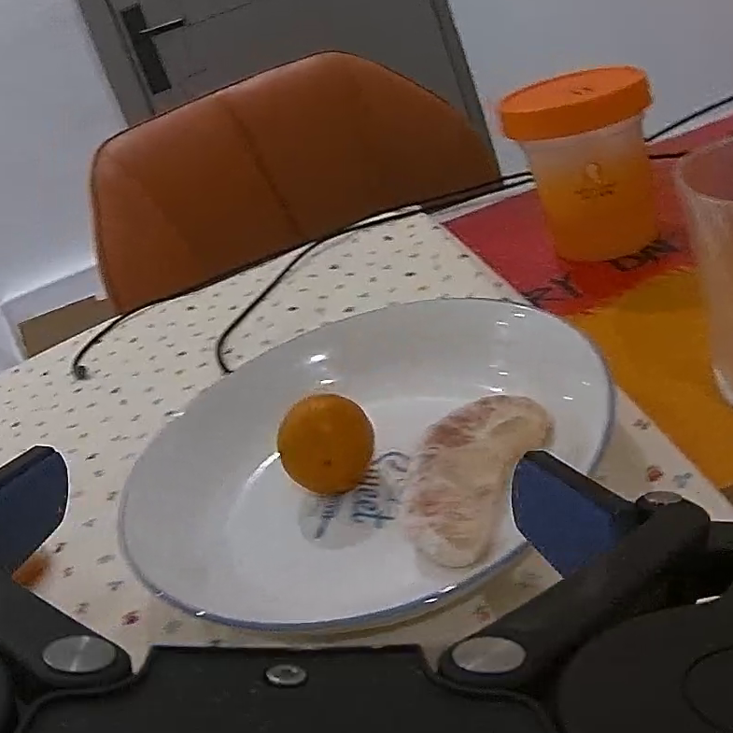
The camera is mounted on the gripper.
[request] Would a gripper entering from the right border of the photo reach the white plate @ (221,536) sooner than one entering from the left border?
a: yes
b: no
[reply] b: no
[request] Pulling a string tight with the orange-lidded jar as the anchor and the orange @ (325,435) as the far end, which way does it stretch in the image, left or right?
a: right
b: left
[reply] b: left
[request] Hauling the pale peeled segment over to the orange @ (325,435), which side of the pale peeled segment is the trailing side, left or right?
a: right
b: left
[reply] a: right
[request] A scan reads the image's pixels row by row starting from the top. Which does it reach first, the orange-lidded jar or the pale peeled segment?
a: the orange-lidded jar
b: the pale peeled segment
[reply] a: the orange-lidded jar
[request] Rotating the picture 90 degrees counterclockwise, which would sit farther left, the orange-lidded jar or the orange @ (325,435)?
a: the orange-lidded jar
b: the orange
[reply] a: the orange-lidded jar
